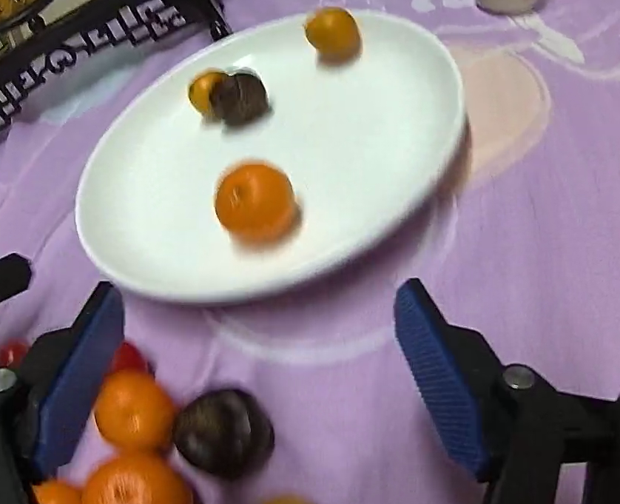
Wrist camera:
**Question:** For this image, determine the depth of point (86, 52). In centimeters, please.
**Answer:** 43.6

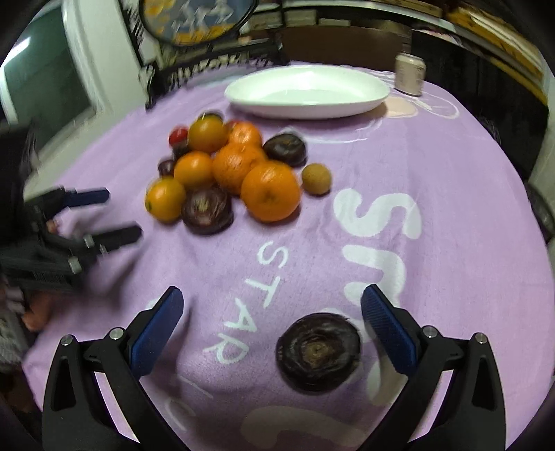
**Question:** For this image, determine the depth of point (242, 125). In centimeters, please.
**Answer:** 19.1

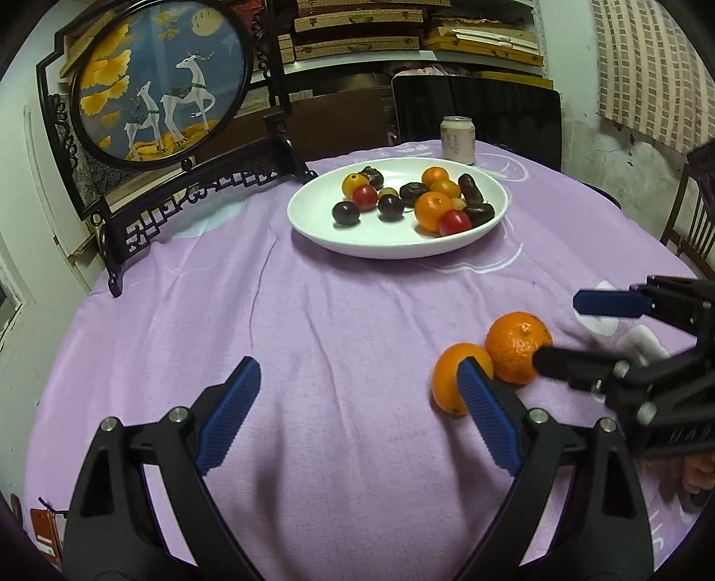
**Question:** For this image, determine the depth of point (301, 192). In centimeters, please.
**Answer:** 33.9

